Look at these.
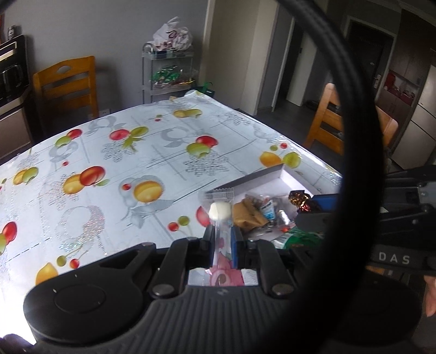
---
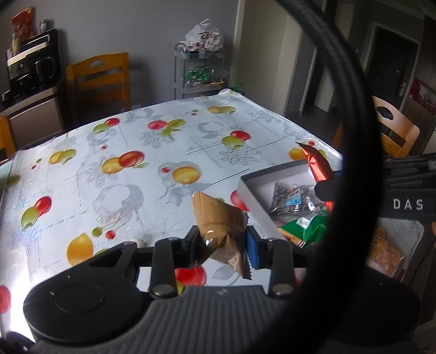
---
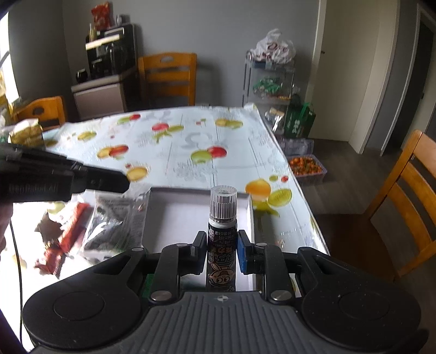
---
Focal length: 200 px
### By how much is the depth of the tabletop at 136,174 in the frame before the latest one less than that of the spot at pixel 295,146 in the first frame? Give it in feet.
0.3 feet.

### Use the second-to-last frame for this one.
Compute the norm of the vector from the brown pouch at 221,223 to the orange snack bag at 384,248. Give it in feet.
1.0 feet.

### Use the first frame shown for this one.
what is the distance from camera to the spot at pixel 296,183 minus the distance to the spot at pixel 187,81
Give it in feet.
-3.2 feet.

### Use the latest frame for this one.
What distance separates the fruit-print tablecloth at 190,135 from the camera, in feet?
1.9 feet.

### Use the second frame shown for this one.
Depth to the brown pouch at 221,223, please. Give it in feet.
0.4 feet.

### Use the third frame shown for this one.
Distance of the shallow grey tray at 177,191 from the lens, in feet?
1.2 feet.

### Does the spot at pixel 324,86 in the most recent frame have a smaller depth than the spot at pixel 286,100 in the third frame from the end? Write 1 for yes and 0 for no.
1

